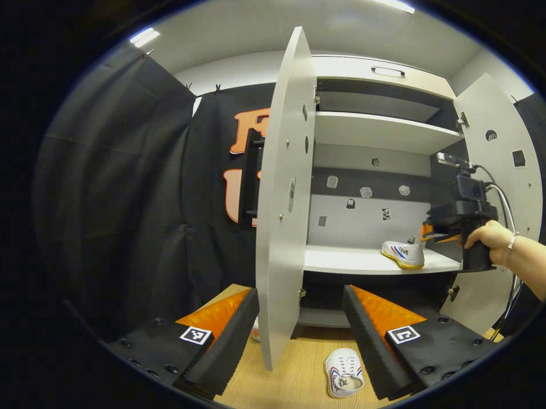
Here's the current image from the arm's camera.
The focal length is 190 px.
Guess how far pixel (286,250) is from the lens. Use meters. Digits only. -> 0.251
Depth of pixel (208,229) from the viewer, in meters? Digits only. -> 1.017
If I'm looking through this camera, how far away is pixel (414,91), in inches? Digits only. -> 13.6
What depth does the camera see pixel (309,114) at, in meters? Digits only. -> 0.346
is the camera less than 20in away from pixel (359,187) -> no
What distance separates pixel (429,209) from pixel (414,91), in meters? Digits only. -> 0.547
